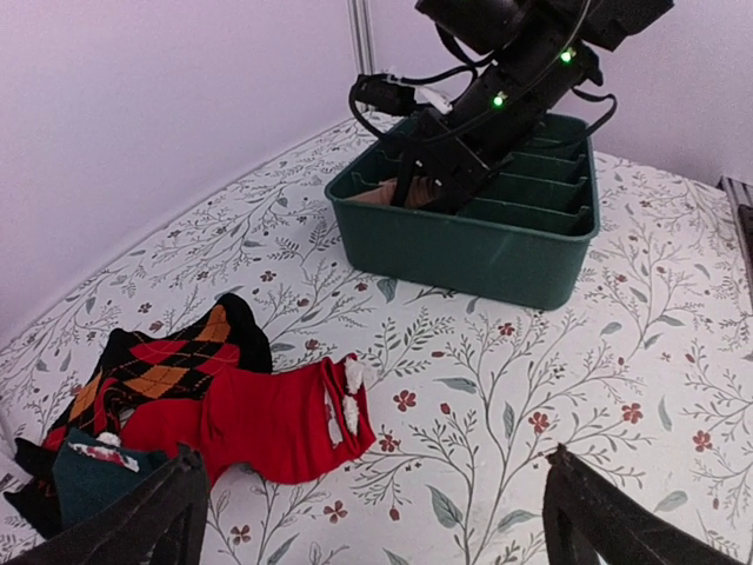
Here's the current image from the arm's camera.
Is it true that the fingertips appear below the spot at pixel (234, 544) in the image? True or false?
False.
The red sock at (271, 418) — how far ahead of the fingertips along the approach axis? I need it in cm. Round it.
I'd say 13 cm.
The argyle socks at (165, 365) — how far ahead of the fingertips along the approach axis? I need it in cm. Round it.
I'd say 18 cm.
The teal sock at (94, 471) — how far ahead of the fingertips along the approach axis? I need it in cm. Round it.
I'd say 6 cm.
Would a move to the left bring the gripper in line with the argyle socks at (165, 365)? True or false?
true
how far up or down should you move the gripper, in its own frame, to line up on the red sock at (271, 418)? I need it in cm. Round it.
Move the gripper 11 cm down.
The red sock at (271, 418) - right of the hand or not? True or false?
false
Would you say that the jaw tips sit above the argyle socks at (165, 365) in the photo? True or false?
False.
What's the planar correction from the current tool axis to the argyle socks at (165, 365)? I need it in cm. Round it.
Move 18 cm left and 11 cm down.
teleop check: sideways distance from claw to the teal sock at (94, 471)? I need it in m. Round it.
0.18 m left, approximately.
